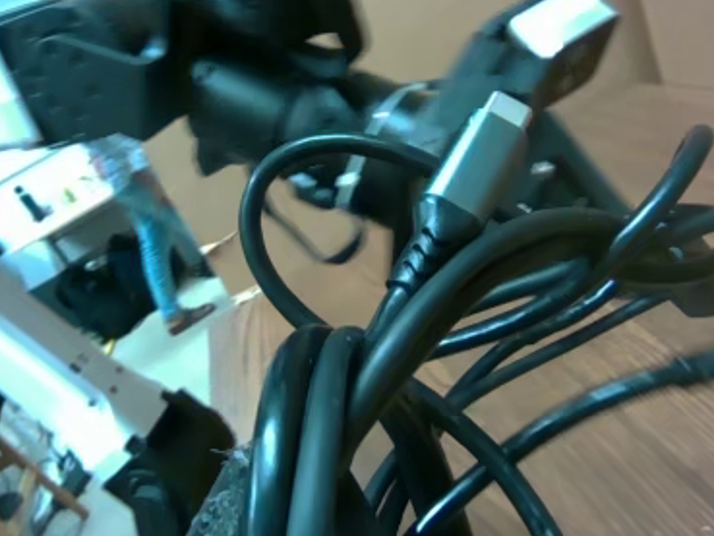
[request] What's the z-distance of the spot at (674, 86) from the camera? In millimetres, please. Tell me briefly.
[reply] 973 mm.
[request] What's the z-distance of the spot at (43, 231) from the camera? In millimetres, please. Tell me briefly.
[reply] 2819 mm.
[request] What's the z-distance of the spot at (240, 382) from the camera? In millimetres, please. Tell me briefly.
[reply] 757 mm.
[request] What's the z-distance of the spot at (53, 124) from the camera? In millimetres, please. Tell me briefly.
[reply] 264 mm.
[request] What's the z-distance of the spot at (252, 24) from the camera? In millimetres, please. Tell me briefly.
[reply] 235 mm.
[request] What's the z-distance of the spot at (115, 291) from the camera? In millimetres, please. Tell me briefly.
[reply] 2768 mm.
[request] distance from camera to the spot at (351, 302)? In millimetres, please. Answer in a sentence.
[reply] It's roughly 826 mm from the lens.
